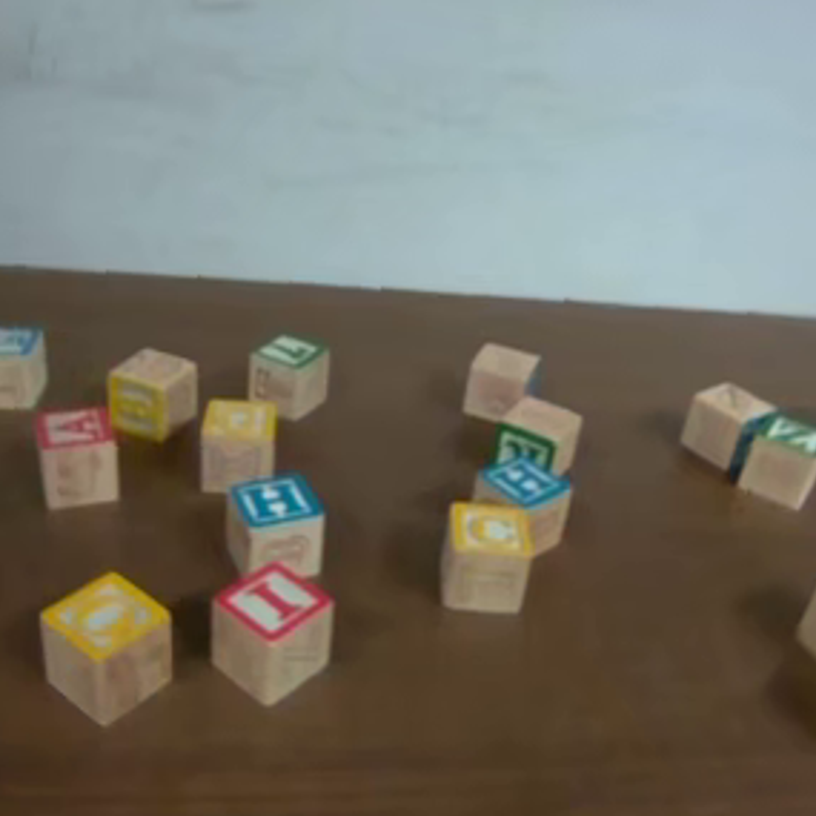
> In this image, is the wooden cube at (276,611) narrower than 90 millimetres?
Yes.
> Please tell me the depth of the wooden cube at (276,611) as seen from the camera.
311 millimetres.
